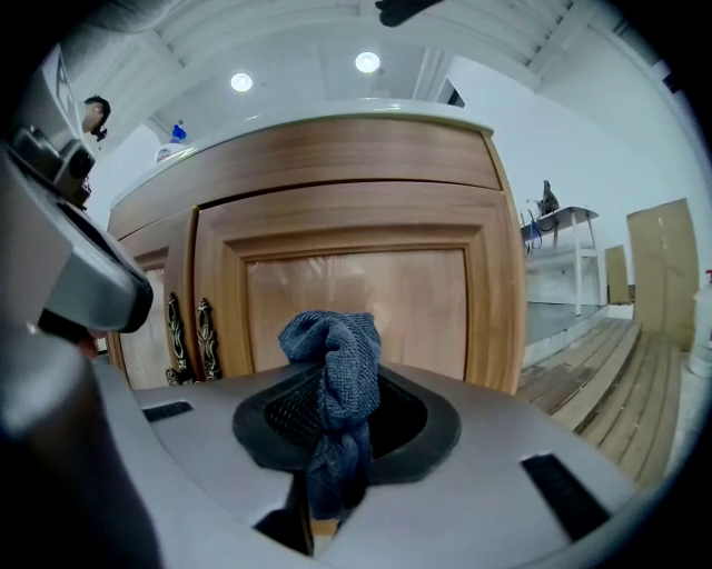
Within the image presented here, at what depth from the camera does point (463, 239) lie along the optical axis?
0.110 metres

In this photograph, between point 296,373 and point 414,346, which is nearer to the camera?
point 296,373

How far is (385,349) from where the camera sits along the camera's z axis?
11.2 centimetres

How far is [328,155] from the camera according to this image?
0.113m

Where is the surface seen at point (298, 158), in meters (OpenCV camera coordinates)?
(-0.045, -0.097, 0.113)

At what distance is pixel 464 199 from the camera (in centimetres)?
11.0

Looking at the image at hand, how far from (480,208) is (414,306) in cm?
9.5

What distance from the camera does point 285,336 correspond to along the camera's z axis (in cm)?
9.6

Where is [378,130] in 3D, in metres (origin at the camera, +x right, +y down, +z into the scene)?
(0.021, -0.127, 0.114)

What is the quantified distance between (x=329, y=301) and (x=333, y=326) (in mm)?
28

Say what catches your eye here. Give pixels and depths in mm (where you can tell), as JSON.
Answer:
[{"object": "door panel", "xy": [356, 293], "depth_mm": 113}, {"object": "dark blue cloth", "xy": [330, 366]}]

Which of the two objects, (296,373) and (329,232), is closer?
(296,373)

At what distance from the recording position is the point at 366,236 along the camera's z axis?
111mm

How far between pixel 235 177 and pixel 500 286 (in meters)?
0.234

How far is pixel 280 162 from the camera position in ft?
0.370

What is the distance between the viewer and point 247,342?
110 mm

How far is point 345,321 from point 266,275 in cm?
6.9
